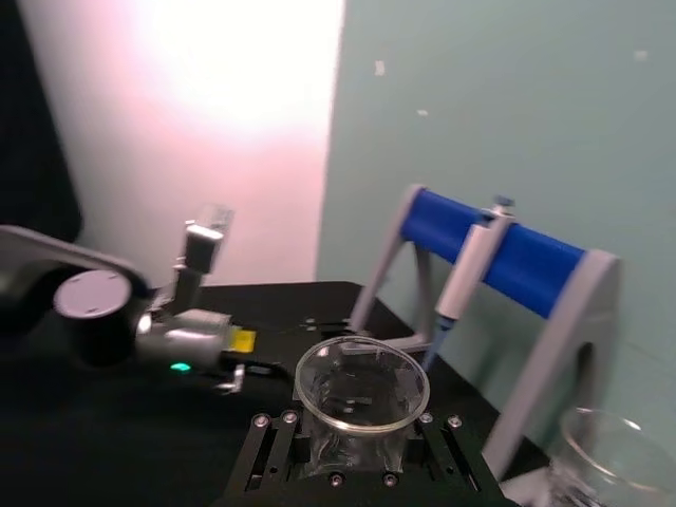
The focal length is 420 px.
The camera sees the spot at (381, 334) at a depth of twenty-nine inches.
The additional distance from the camera to the spot at (300, 219), beyond the spot at (188, 344), is thirty inches.
Along the viewing axis, the spot at (237, 151) lies beyond the spot at (512, 48) by nineteen inches.
Seen from the camera, the spot at (25, 42) lies at a depth of twenty-five inches.
By my estimate, the spot at (271, 130) is forty inches from the camera.
The distance from the spot at (237, 151) to the spot at (188, 344) is twenty-eight inches.
The spot at (300, 219) and the spot at (512, 48) are twenty-eight inches apart.
